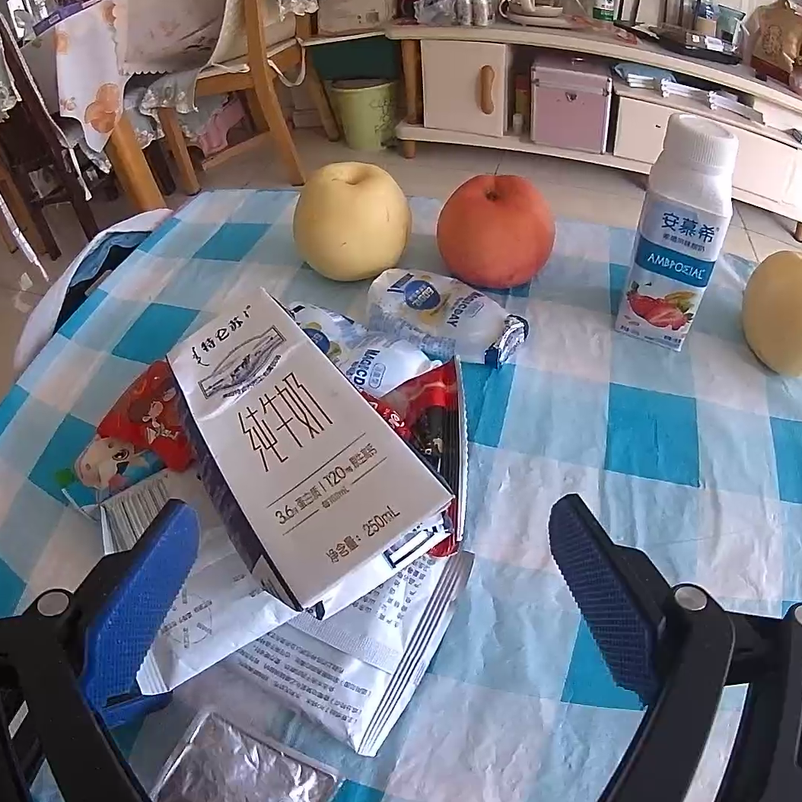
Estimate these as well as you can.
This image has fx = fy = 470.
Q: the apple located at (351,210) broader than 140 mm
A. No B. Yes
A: A
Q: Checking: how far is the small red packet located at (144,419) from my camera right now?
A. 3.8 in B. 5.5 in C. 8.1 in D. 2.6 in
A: C
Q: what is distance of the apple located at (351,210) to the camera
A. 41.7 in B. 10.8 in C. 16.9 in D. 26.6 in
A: B
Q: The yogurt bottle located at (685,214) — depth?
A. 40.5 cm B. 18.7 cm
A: B
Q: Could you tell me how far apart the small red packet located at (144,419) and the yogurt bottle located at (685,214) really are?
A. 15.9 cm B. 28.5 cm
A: B
